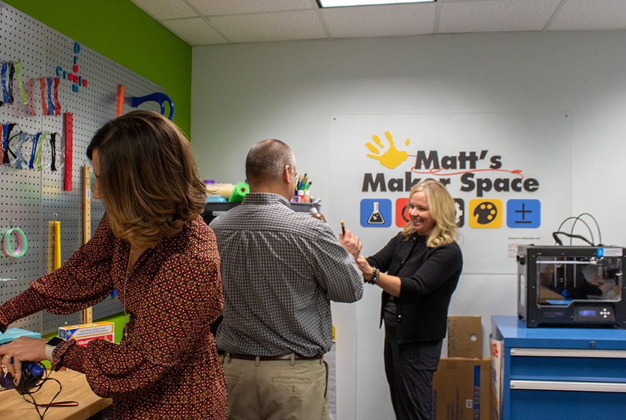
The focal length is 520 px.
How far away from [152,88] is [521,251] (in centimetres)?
233

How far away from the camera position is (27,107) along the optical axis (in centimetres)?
198

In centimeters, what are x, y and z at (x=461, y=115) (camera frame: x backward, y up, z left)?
(-347, 62, -97)

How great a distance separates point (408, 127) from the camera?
3.52 metres

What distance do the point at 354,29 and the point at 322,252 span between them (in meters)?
2.04

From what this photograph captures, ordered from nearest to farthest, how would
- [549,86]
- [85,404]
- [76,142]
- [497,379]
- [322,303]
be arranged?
[85,404], [322,303], [76,142], [497,379], [549,86]

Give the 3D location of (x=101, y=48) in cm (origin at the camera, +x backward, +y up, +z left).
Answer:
(-258, 80, 106)

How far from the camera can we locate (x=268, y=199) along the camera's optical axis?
1924 millimetres

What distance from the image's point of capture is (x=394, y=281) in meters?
2.40

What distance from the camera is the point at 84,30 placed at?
2435 millimetres

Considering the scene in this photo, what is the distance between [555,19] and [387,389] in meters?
2.52

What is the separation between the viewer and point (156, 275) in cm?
105

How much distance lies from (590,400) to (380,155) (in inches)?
72.2

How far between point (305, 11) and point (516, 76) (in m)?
1.43

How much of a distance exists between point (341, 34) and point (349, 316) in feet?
6.00

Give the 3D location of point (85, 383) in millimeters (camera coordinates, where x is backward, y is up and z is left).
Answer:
(-1579, -534, 701)

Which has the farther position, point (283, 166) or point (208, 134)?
point (208, 134)

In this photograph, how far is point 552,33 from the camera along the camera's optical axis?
341cm

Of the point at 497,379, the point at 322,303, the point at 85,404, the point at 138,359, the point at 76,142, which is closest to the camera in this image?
the point at 138,359

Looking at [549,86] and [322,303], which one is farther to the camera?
[549,86]

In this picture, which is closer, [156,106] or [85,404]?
[85,404]

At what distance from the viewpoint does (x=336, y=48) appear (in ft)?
11.7

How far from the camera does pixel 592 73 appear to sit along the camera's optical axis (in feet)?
11.1
